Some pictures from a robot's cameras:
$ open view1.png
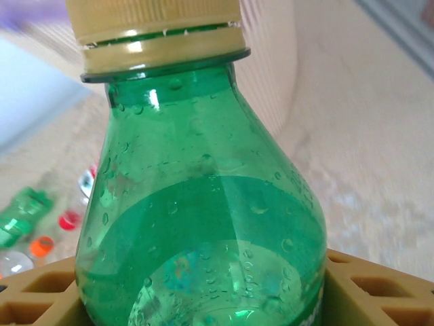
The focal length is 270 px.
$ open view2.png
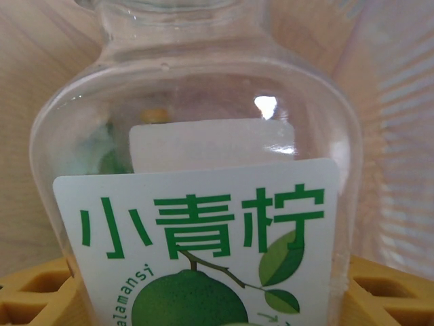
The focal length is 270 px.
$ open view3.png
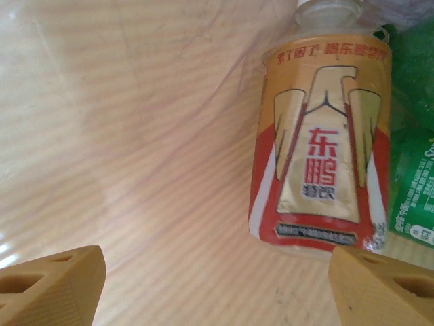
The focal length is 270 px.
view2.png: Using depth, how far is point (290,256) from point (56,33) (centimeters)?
18.5
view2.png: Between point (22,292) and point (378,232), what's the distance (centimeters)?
34.7
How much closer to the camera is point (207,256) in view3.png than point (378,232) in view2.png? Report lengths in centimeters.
17.1
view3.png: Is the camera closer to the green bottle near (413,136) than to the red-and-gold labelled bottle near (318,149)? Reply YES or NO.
NO.
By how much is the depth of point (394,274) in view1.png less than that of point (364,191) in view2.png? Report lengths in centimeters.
24.2
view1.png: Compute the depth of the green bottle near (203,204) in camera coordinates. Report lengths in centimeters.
5.8
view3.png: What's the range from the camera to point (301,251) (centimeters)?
11.2
